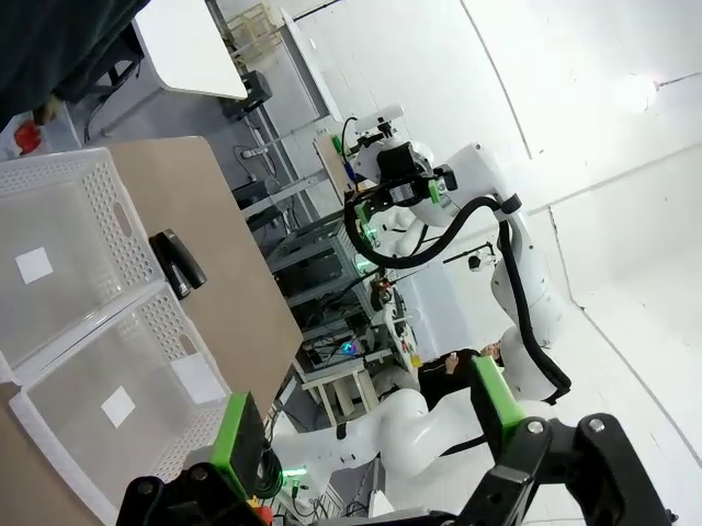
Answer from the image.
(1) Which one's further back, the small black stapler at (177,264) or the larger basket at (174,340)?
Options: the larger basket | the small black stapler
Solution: the small black stapler
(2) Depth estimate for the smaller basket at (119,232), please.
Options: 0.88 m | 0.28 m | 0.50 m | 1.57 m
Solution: 0.50 m
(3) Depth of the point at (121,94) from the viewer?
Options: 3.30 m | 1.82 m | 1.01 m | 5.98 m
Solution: 1.82 m
